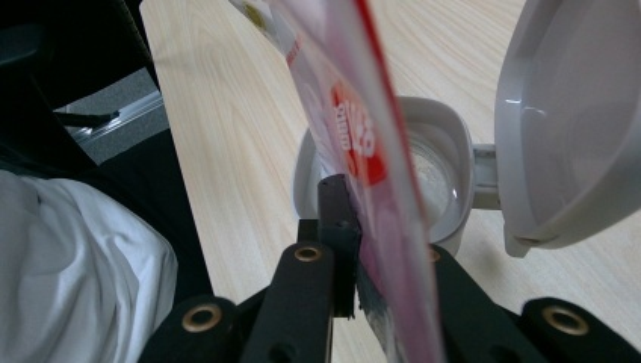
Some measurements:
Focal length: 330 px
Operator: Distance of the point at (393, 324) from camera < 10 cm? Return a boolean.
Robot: True
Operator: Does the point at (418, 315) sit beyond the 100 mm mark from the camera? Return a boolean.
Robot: False
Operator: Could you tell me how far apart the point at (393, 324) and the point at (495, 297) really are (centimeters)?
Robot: Around 16.4 cm
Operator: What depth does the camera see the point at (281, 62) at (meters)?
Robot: Around 0.344 m
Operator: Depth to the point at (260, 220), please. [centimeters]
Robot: Around 26.0 cm
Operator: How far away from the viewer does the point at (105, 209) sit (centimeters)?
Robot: Around 34.3 cm
